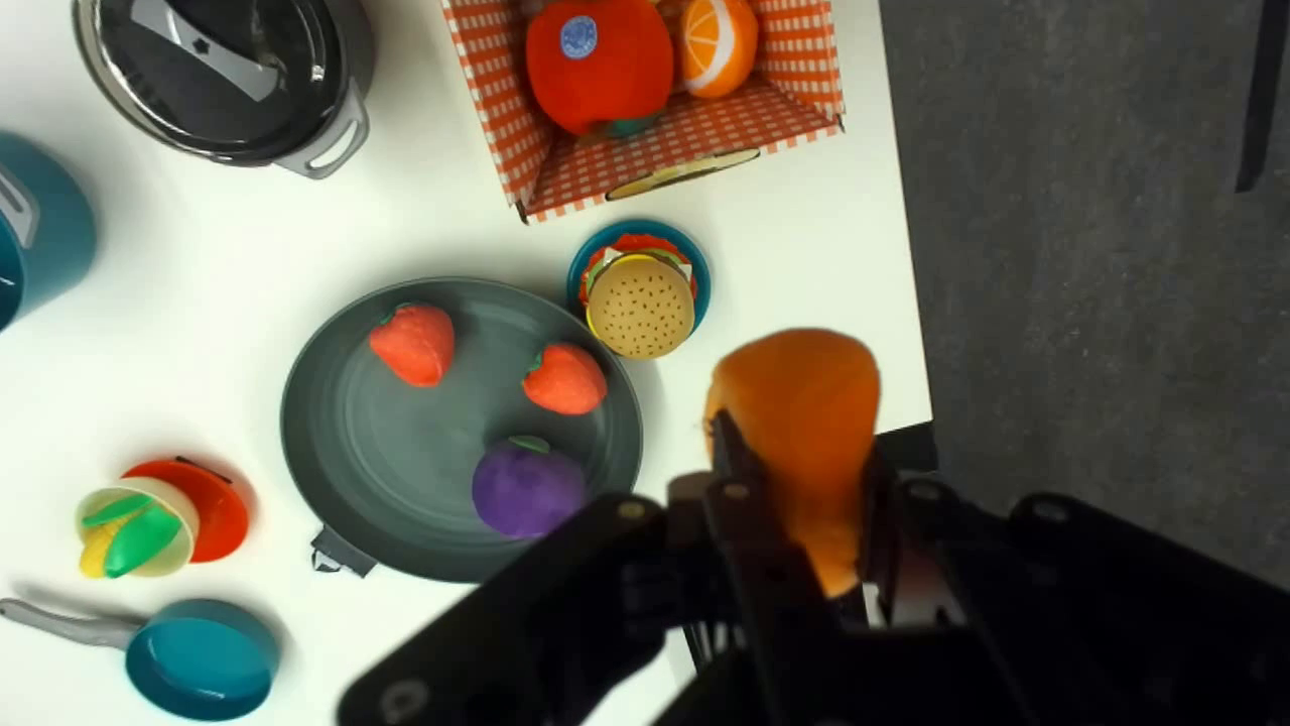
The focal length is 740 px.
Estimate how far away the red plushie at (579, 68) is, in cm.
39.8
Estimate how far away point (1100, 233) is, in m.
1.362
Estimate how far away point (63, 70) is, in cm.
43.5
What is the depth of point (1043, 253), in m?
1.372
